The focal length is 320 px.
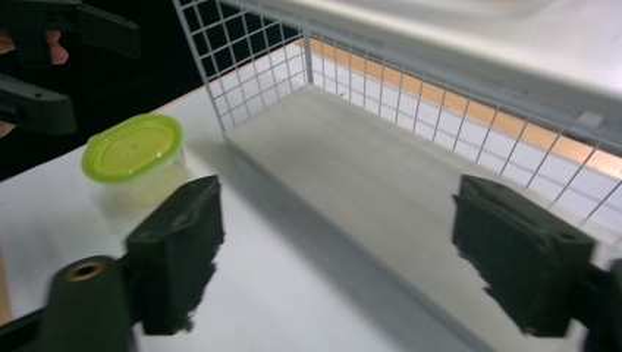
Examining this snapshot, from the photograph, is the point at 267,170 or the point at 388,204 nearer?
the point at 388,204

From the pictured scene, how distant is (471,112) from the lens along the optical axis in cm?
40.4

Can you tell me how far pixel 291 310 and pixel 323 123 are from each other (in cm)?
22.5

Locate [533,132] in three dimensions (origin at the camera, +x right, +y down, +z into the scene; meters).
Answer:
(0.264, -0.051, 0.375)

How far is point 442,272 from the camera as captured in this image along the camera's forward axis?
25.5 cm

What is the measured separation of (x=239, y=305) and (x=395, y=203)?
169 mm

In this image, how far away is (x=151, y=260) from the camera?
6.4cm

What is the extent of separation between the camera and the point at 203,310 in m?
0.271

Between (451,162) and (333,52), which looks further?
(333,52)

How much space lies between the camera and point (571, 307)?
6.6 cm

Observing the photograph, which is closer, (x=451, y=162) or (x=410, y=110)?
(x=451, y=162)

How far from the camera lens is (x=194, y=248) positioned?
7.5 cm

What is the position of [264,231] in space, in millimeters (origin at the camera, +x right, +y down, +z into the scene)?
(-46, 55, 319)

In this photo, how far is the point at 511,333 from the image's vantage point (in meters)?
0.220

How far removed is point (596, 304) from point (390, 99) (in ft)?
1.327

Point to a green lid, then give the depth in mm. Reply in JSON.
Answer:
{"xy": [134, 147], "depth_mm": 337}

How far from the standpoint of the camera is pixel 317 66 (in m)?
0.524

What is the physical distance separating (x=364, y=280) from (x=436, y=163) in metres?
0.147
